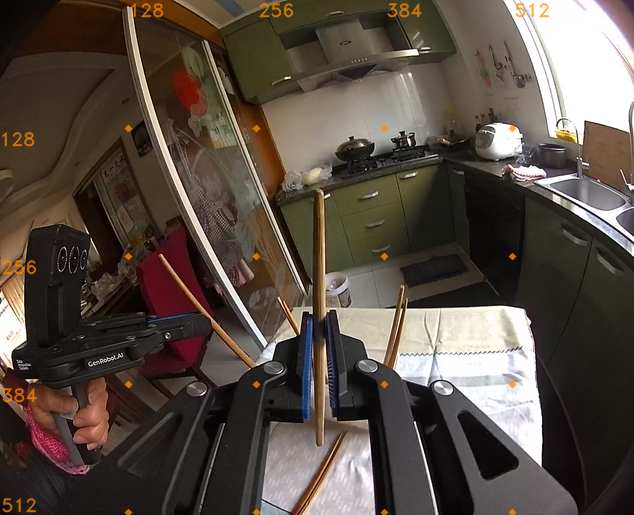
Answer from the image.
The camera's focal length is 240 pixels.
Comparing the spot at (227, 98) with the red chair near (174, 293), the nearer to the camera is the red chair near (174, 293).
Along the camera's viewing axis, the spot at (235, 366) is 1.5 m out.
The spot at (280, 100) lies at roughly 1.8 m from the camera.
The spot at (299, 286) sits 1.9 m from the camera.
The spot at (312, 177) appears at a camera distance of 1.8 m.
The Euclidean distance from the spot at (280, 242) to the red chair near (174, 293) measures 0.9 m.
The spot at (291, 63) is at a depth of 1.4 m.
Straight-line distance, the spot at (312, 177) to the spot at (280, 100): 0.8 m.
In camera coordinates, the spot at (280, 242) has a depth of 1.7 m.
